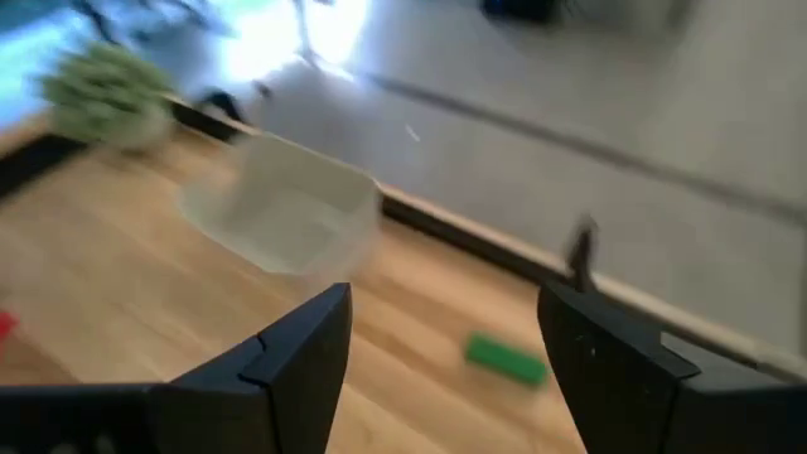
Hey, can you tell me if the white bin at [281, 202] is narrower than 10 cm? Answer yes or no. No.
What 3D move in camera directions (left/right, up/down, forward/back) takes the white bin at [281, 202] to the position of the green block at [497, 357]? Right by 24.5 cm; down by 15.3 cm; back by 13.8 cm.
